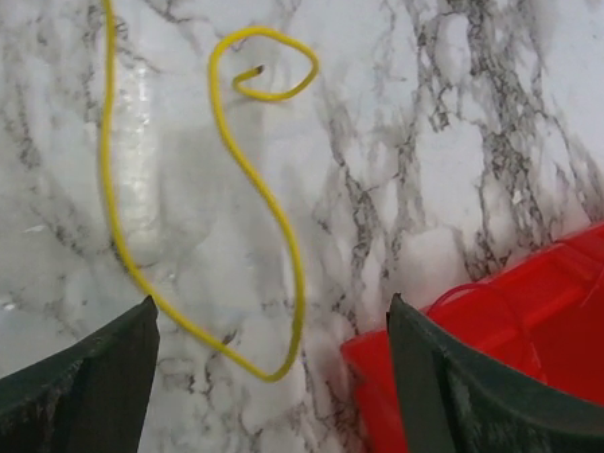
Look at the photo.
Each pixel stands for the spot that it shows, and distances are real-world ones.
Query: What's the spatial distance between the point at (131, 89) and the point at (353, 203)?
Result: Roughly 0.104 metres
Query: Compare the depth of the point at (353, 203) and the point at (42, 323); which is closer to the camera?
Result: The point at (42, 323)
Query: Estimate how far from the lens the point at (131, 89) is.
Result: Roughly 0.206 metres
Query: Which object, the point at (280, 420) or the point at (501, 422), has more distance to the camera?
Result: The point at (280, 420)
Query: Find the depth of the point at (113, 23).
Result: Roughly 0.208 metres
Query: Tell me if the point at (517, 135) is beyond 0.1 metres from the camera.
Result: Yes
